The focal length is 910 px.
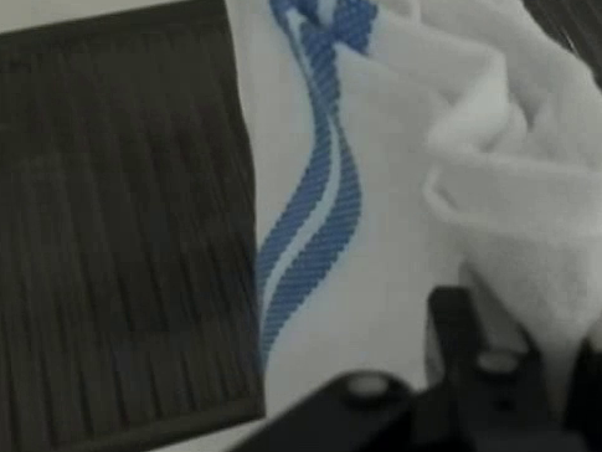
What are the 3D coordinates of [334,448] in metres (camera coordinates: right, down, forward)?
(0.004, 0.026, 0.107)

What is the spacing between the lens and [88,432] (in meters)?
0.299

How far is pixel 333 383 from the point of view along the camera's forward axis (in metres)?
0.121

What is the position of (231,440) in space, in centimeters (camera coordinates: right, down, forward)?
(-2.2, 6.9, 29.3)

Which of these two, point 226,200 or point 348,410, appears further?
point 226,200

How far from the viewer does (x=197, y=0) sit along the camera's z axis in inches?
16.62

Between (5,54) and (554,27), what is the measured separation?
9.55 inches

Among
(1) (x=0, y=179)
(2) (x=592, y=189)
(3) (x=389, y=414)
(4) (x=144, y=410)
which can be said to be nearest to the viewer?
(3) (x=389, y=414)

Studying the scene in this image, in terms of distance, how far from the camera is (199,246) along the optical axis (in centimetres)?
34.1

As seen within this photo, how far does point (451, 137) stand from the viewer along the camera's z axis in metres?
0.158

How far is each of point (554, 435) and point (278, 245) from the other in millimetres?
107

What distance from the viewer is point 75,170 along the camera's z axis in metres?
0.364

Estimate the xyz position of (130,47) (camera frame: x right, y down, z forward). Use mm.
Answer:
(-74, -78, 405)

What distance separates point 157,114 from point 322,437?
28.7 centimetres

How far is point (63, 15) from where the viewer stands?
418 mm

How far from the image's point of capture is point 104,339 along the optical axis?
31.8 cm

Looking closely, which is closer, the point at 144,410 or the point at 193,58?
the point at 144,410

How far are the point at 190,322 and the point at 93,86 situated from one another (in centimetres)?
12.6

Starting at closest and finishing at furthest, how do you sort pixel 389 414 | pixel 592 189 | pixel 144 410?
1. pixel 389 414
2. pixel 592 189
3. pixel 144 410

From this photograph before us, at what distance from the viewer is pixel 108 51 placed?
404 mm

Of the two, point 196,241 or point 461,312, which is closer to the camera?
point 461,312

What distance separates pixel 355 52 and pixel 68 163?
0.216 meters

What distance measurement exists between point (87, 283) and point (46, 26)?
141mm
